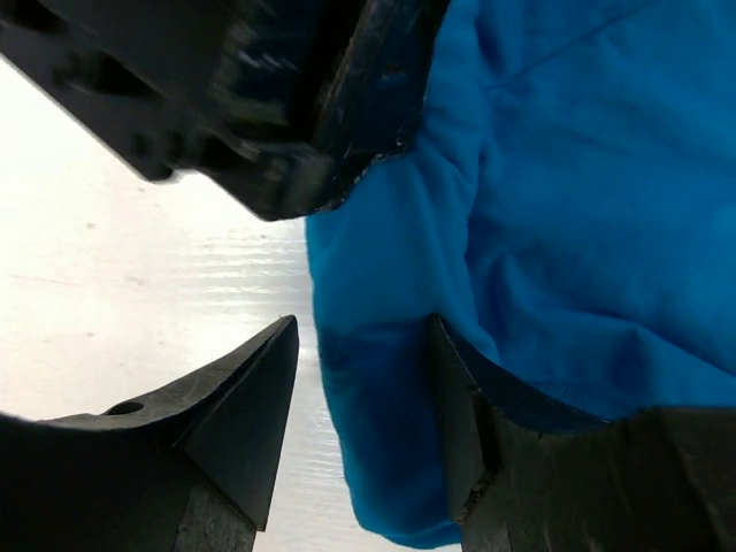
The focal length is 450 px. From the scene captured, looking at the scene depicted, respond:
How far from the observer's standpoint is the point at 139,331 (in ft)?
0.647

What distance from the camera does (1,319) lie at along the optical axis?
207mm

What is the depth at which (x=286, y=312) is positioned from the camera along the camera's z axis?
0.614 feet

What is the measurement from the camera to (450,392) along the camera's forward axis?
105 millimetres

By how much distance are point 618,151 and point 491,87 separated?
0.159 feet

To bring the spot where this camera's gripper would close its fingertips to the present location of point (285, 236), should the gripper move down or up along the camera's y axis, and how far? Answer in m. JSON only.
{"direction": "up", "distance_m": 0.034}

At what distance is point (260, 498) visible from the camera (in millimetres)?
107

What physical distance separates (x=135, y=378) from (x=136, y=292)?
0.039m

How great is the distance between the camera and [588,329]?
158mm

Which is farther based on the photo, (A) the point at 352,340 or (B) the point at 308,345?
(B) the point at 308,345

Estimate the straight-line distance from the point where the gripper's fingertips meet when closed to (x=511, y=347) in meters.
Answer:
0.055

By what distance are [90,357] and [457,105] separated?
189mm

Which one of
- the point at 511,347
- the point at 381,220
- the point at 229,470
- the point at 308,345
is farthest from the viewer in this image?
the point at 308,345

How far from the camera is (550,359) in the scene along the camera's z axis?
0.160 meters

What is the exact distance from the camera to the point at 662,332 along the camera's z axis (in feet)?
0.507

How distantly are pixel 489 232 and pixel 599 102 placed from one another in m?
0.057

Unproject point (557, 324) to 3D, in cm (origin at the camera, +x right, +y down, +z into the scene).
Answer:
(6.3, 1.8, 15.9)

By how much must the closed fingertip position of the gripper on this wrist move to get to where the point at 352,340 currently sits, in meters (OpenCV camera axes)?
(-0.003, 0.003, -0.007)

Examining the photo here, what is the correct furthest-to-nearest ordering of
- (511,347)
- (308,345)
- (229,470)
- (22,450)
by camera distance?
(308,345) → (511,347) → (229,470) → (22,450)

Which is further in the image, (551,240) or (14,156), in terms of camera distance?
(14,156)

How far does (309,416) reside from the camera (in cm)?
19.0

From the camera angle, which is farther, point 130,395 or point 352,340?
point 130,395

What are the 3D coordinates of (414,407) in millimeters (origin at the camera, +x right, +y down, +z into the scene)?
(12, 43, 145)

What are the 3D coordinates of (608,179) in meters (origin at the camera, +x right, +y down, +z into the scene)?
(0.079, -0.032, 0.154)

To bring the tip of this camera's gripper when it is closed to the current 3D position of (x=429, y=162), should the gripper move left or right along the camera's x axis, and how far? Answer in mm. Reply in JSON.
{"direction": "right", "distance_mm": 22}

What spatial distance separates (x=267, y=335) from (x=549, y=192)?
106 millimetres
